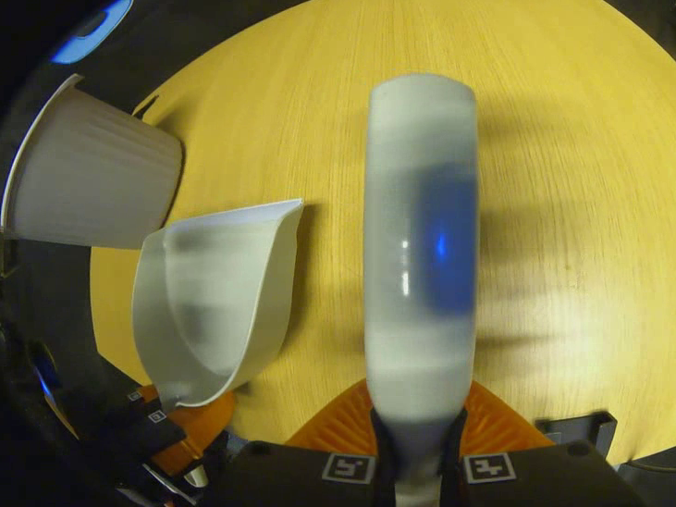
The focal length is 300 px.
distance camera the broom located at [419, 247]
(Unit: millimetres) Approx. 89 mm.
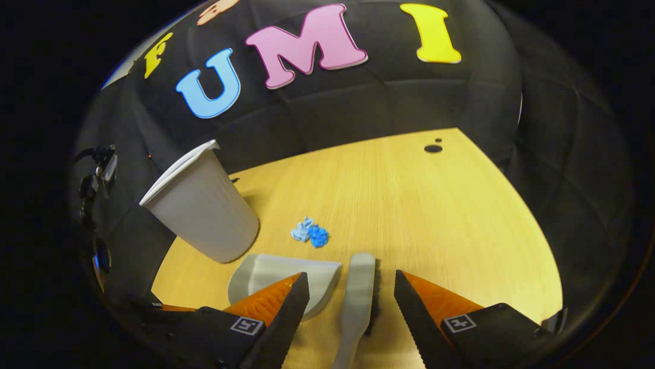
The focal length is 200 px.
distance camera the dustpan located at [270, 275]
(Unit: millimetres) Approx. 292 mm.
